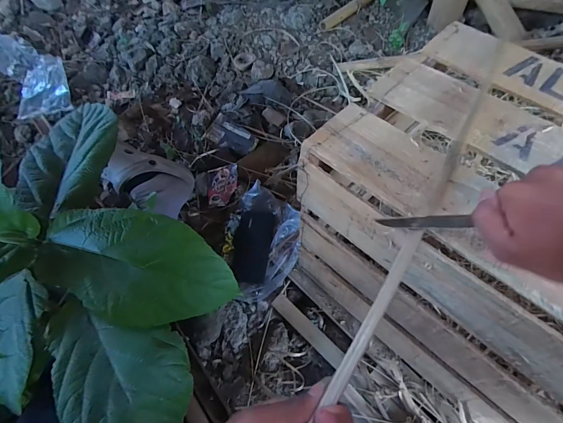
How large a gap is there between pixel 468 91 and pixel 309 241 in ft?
1.000

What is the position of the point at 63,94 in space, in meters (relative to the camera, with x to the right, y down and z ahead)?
(-0.598, -0.320, 0.884)

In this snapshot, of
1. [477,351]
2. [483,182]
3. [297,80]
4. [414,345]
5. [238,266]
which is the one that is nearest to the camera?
[483,182]

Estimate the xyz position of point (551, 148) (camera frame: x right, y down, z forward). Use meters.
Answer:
(0.297, -0.069, 0.366)

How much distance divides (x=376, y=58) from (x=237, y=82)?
437 millimetres

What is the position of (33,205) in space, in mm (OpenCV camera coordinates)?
(-299, -7, 389)

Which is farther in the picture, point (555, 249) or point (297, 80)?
point (297, 80)

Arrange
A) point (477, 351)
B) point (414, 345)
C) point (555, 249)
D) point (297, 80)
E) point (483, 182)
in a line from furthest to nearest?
point (297, 80)
point (414, 345)
point (477, 351)
point (483, 182)
point (555, 249)

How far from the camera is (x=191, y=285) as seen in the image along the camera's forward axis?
14.82 inches

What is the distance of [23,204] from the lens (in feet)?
1.267

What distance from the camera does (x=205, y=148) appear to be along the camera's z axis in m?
0.861

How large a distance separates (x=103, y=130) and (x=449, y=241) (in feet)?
1.435

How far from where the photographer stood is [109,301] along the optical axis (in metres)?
0.325

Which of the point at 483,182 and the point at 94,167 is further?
the point at 94,167

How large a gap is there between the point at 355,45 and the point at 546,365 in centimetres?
98.6

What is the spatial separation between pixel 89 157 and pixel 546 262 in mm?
482

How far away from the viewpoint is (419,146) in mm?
376

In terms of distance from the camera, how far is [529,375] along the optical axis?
0.343 m

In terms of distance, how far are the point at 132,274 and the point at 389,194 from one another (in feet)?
0.922

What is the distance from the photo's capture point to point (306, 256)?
61.0 centimetres

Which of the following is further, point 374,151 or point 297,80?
point 297,80

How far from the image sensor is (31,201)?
393 mm

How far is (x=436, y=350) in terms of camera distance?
46.1cm
